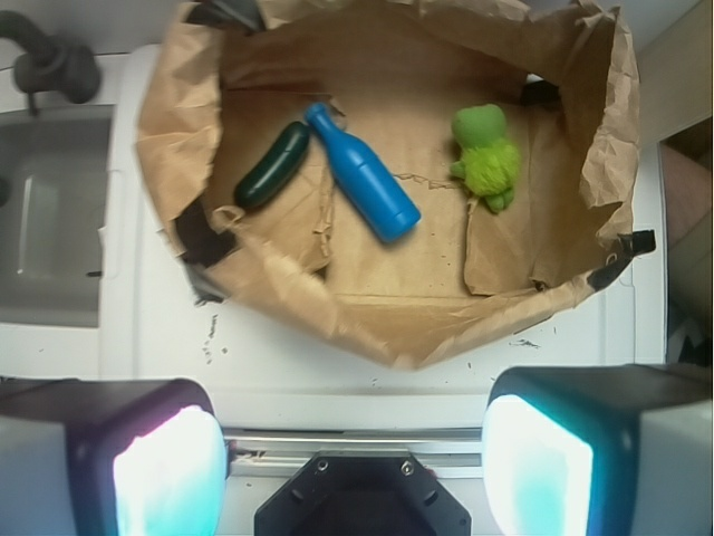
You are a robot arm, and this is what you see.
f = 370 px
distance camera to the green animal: 25 centimeters
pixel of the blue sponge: not in this picture
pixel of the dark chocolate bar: no dark chocolate bar in view
